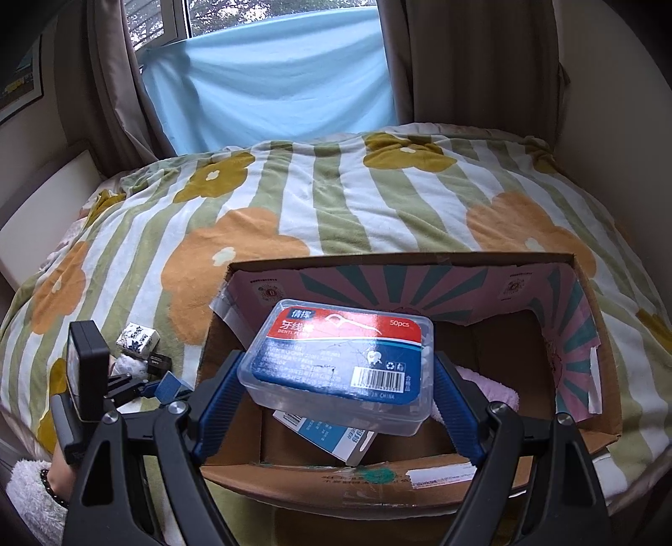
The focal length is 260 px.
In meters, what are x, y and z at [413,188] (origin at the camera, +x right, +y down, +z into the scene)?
(0.154, -0.197, 0.474)

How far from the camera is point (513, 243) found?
0.356 m

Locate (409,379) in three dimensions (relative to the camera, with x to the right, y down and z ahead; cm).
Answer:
(2.7, 3.4, 8.9)

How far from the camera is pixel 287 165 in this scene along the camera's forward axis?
24.93 inches

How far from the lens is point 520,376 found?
0.649ft

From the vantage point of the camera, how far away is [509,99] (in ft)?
2.105

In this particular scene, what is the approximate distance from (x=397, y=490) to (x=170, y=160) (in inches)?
43.13

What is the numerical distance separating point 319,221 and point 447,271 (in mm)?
278

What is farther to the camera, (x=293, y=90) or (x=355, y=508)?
(x=293, y=90)

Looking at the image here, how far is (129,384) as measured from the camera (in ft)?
0.681

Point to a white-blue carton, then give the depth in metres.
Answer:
[332,439], 0.185 metres

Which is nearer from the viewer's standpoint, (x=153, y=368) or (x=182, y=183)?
(x=153, y=368)

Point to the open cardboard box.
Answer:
(588, 424)

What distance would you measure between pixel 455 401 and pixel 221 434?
0.282ft

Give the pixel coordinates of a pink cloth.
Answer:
(492, 389)

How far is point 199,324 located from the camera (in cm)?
31.9

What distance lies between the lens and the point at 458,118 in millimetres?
749

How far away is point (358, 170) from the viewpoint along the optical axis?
0.567m

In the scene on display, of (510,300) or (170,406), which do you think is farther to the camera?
(510,300)

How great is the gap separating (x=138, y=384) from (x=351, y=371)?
27.5cm
